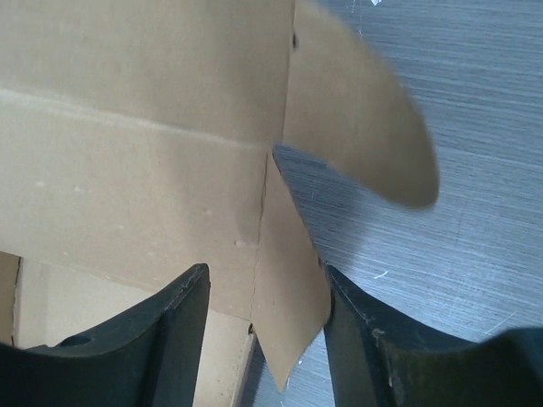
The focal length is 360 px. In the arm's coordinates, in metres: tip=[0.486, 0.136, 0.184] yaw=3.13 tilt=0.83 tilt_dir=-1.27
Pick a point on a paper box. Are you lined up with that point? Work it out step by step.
Paper box: at (114, 195)
Spot straight below the gripper: (325, 227)
Gap right in the picture: about -0.171 m
Gap up in the picture: about 0.028 m
Picture right, in the arm's axes = (cos(yaw), sin(yaw)) = (cos(3.13), sin(3.13)) = (-1.000, 0.012)
Picture up, in the arm's axes = (-sin(yaw), cos(yaw)) = (-0.012, -1.000)
Move = gap right * picture right + gap up * picture up = -0.171 * (-1.000, 0.012) + 0.028 * (-0.012, -1.000) = (0.171, -0.030) m
New position = tip + move = (0.486, 0.136) + (0.171, -0.030) = (0.657, 0.106) m
Length of the move = sqrt(0.171^2 + (-0.030)^2) = 0.174 m
Lined up (within 0.02 m)? 0.174 >= 0.02, so no
